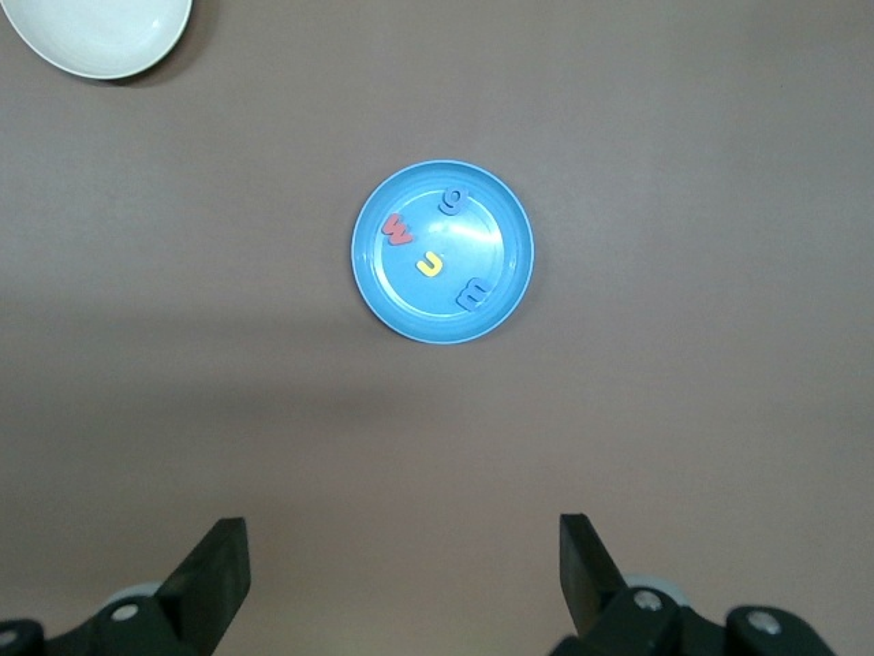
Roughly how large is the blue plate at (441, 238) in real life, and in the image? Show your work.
Actual span ≈ 19.7 cm
Opposite edges: (442, 160), (442, 343)
Span in pixels = 343 - 160 = 183 px
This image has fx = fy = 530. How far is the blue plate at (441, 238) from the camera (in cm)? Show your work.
Depth = focal length × actual span / span in pixels = 530 × 19.7 / 183 = 57.1 cm
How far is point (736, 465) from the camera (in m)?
0.628
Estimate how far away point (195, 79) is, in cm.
56.6
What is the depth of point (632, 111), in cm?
57.5
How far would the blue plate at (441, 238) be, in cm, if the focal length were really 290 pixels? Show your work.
Depth = focal length × actual span / span in pixels = 290 × 19.7 / 183 = 31.2 cm
